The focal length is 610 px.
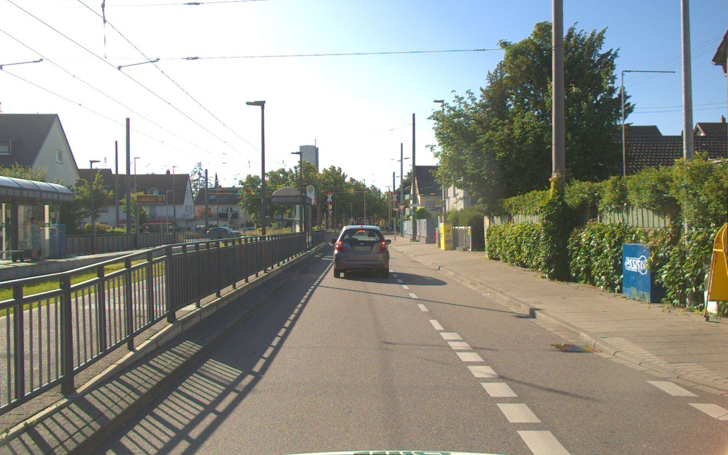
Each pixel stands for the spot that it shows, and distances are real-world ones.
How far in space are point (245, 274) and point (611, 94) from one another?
18734mm

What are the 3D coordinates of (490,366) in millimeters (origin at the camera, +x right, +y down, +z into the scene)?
(1312, 1477, 6656)

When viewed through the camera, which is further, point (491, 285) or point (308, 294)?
point (491, 285)

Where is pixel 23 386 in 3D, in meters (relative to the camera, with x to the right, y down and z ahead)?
(-2.98, 1.34, 5.26)

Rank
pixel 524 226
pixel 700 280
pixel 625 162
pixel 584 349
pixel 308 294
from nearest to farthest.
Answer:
pixel 584 349 < pixel 700 280 < pixel 308 294 < pixel 524 226 < pixel 625 162

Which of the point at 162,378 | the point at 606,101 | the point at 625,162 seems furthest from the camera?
the point at 625,162

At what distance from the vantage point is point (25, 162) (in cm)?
5340

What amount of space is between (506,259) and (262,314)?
46.1 feet

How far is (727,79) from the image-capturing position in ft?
56.2

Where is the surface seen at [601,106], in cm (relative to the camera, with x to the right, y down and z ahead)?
(853, -410, 2253)

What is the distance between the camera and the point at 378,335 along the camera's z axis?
8566 mm

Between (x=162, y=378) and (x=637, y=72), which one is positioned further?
(x=637, y=72)

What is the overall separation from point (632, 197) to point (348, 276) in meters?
8.86

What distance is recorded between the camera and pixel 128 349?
662 centimetres

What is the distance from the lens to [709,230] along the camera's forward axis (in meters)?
9.53

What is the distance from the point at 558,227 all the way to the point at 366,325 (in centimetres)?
790

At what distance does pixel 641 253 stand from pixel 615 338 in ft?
13.2

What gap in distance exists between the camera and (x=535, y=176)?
78.5 ft

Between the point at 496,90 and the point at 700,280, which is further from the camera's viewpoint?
the point at 496,90

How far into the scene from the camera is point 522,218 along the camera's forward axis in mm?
20886

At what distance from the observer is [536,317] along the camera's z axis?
1050cm

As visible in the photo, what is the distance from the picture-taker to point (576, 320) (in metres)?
9.28

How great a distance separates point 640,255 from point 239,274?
7895mm
